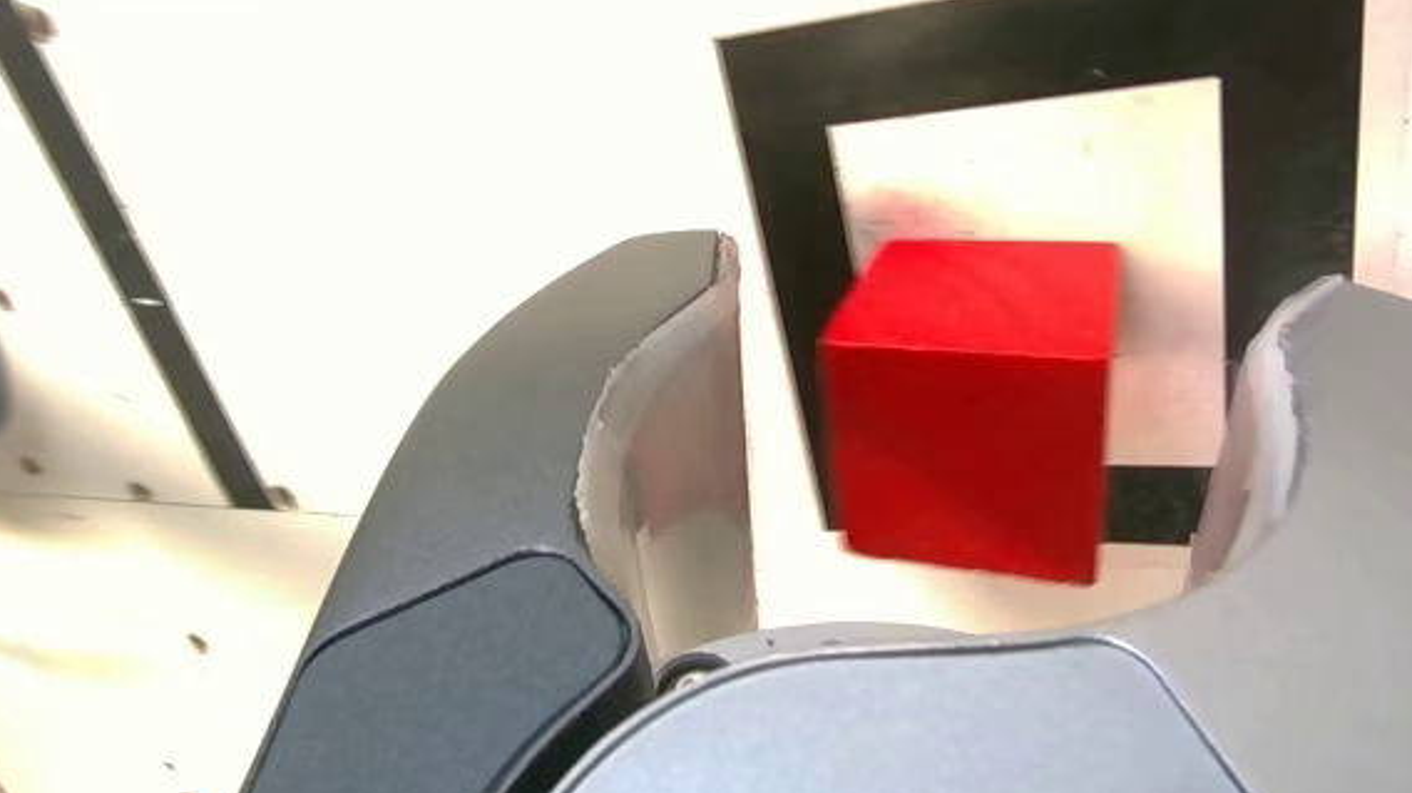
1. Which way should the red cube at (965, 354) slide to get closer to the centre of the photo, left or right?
left
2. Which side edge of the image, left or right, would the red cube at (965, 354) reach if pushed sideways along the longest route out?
left
